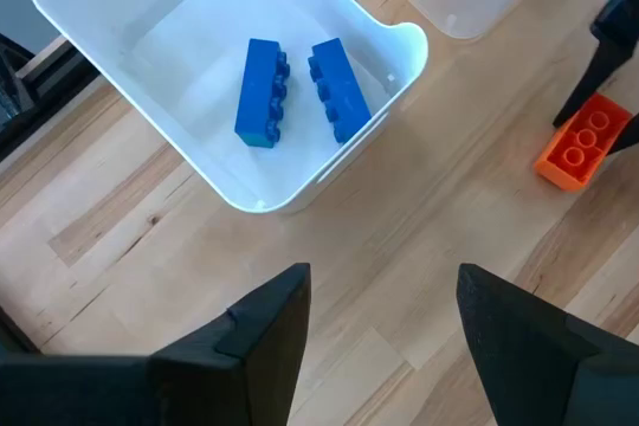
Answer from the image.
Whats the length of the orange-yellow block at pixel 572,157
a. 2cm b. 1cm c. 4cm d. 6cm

d. 6cm

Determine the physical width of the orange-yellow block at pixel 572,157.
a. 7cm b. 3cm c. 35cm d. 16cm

b. 3cm

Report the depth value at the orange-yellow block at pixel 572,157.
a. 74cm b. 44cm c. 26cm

c. 26cm

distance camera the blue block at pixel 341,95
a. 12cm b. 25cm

b. 25cm

